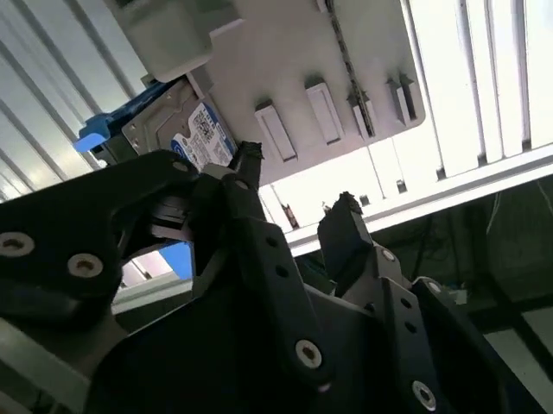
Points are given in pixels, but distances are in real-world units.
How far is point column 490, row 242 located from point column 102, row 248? Around 1588 millimeters
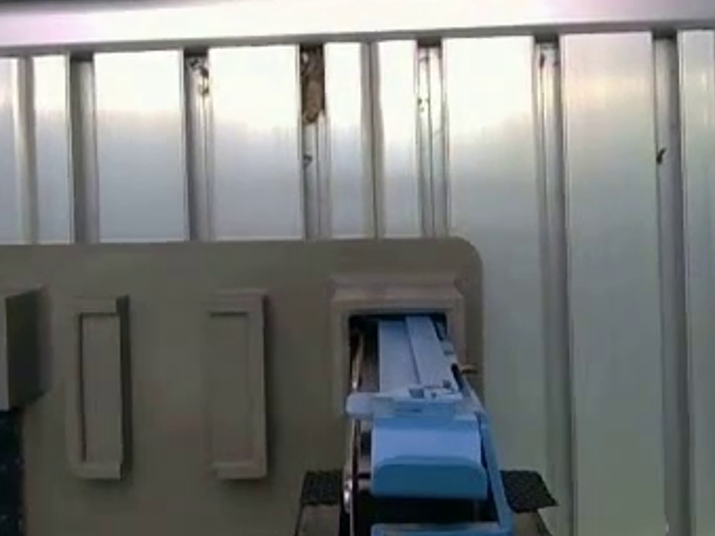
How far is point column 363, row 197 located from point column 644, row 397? Around 115 millimeters
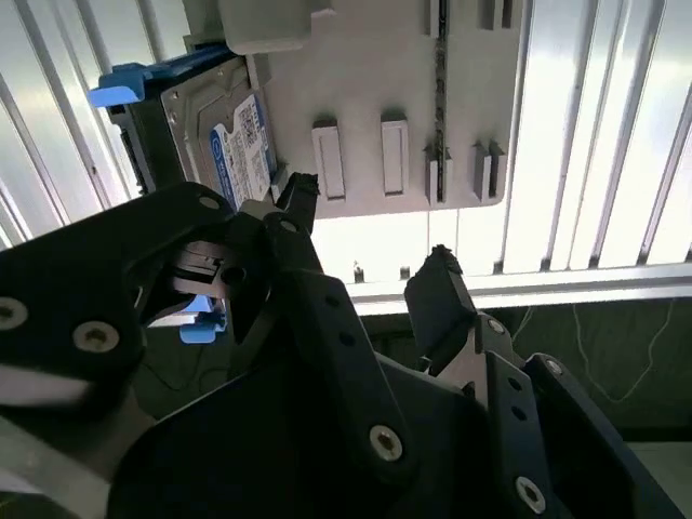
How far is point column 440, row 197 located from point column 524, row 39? Around 112 millimeters
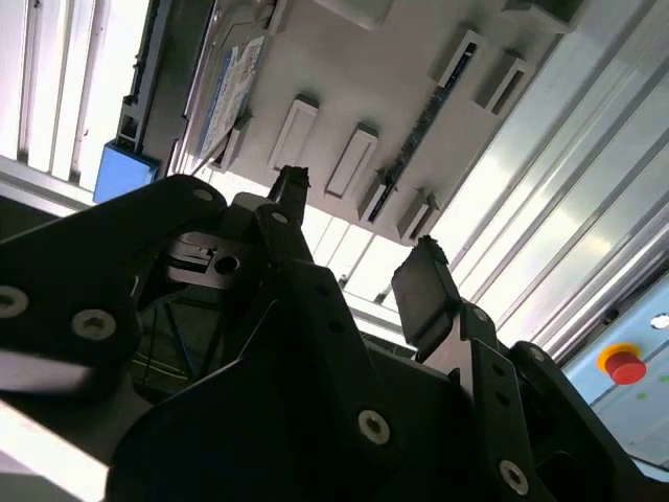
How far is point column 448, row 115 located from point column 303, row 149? Around 105 millimeters
